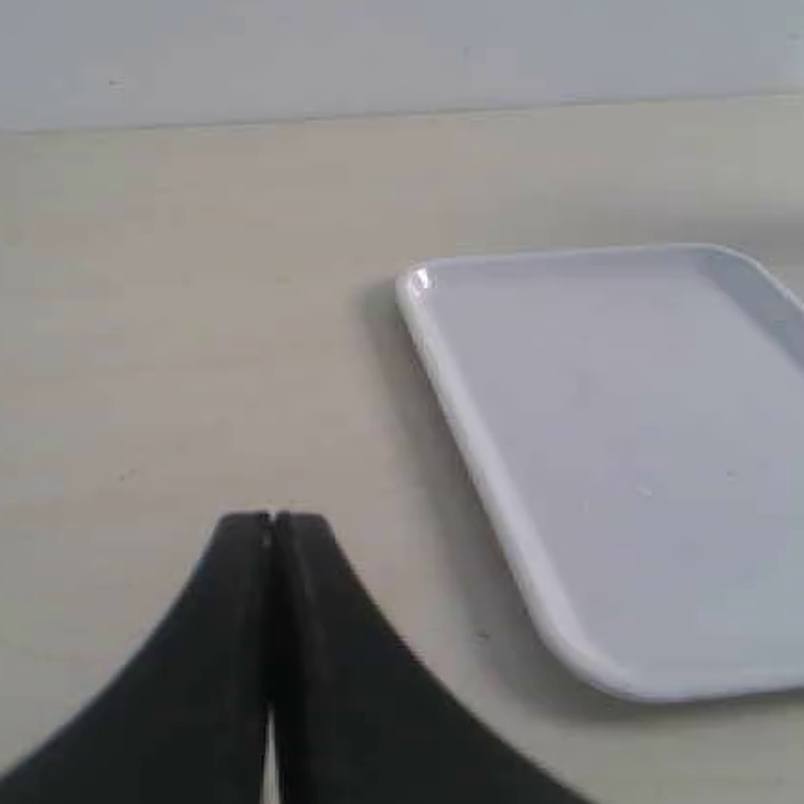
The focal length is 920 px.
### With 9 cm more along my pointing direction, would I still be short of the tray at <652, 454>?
yes

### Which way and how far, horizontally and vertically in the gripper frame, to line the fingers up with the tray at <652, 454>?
right by 14.6 cm, down by 9.8 cm

